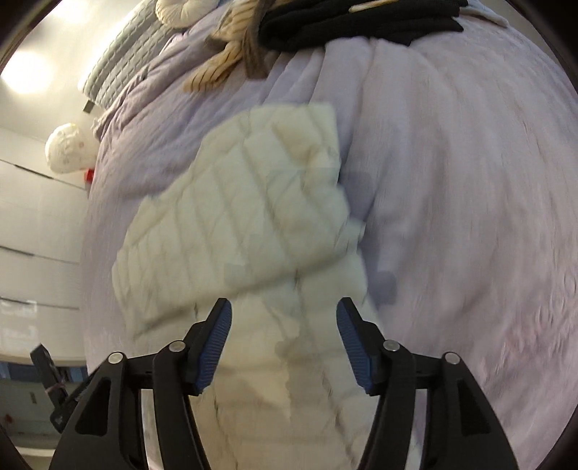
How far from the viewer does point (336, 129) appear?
185 millimetres

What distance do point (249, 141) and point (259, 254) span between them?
0.439ft

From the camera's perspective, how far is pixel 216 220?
24.5 centimetres

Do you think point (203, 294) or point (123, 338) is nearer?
point (203, 294)

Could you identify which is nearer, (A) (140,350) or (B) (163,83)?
(A) (140,350)

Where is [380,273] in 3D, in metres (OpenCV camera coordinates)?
(0.078, 0.022, 0.166)

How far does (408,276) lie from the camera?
156mm

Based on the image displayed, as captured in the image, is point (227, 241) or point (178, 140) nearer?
point (227, 241)

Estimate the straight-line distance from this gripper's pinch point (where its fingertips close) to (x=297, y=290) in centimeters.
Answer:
4.7

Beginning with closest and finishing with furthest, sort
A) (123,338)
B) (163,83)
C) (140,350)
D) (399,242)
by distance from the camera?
(399,242)
(140,350)
(123,338)
(163,83)

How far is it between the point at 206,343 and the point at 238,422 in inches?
7.16

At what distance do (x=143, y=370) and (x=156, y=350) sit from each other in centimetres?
27.5

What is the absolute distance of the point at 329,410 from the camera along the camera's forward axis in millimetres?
148

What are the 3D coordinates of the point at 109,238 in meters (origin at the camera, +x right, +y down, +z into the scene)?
(-0.526, -0.023, 0.522)

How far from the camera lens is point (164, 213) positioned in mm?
326

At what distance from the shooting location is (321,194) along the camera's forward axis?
173mm

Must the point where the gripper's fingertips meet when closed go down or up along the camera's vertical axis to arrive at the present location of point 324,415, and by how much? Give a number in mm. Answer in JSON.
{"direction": "down", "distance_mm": 108}

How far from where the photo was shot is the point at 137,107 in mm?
695

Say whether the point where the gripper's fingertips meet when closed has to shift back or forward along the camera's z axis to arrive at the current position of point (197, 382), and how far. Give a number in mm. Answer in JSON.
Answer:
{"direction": "back", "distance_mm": 68}

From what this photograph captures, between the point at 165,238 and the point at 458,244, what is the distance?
36.0 centimetres

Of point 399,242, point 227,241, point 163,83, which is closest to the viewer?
point 399,242

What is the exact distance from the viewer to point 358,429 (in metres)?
0.13

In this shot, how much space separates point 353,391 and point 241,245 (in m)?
0.17

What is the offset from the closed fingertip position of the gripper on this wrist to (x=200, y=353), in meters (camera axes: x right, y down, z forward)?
(-0.032, 0.003, -0.058)

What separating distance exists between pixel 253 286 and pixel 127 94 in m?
1.32

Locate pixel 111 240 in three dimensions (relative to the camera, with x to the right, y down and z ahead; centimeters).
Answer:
(-50.1, -1.6, 50.5)

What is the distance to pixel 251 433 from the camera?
6.66 inches
